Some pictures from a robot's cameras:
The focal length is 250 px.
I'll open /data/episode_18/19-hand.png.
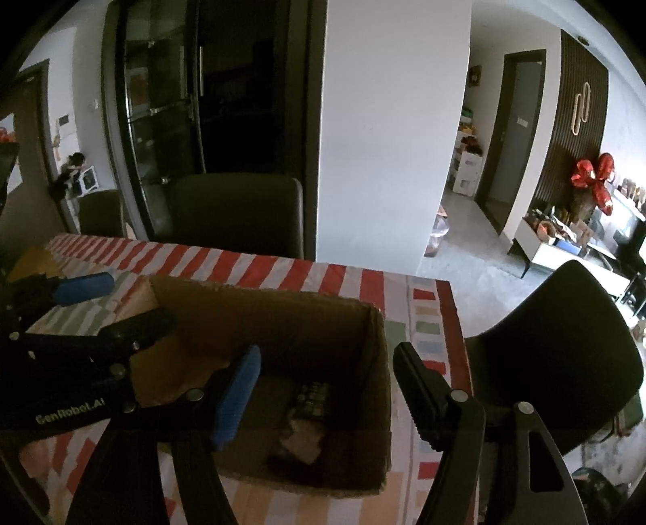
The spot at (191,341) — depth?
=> Maybe 270 mm.
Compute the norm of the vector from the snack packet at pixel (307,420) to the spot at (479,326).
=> About 1428 mm apart.
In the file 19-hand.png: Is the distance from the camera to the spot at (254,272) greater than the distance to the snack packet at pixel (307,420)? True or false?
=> true
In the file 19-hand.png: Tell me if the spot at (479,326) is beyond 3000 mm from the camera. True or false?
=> false
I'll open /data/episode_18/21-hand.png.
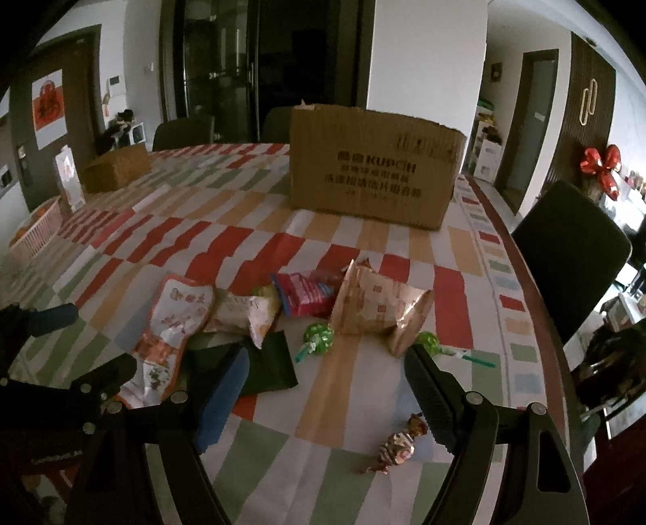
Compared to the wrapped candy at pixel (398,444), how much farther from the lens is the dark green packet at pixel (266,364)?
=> Estimated 47 mm.
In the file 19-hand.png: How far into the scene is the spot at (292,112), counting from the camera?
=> Somewhere near 1040 mm.
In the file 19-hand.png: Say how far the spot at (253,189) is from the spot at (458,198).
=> Roughly 2973 mm.
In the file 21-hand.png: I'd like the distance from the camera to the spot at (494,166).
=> 2605 mm, roughly.
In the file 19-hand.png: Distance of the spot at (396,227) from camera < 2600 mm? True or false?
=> true
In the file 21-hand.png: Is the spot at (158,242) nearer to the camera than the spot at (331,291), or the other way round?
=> Going with the spot at (331,291).
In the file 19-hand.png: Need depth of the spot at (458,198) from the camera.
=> Its depth is about 2736 mm.
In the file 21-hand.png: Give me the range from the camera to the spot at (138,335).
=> It's 195 mm away.
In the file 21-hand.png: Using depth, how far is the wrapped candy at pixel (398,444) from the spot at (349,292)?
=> I get 131 mm.
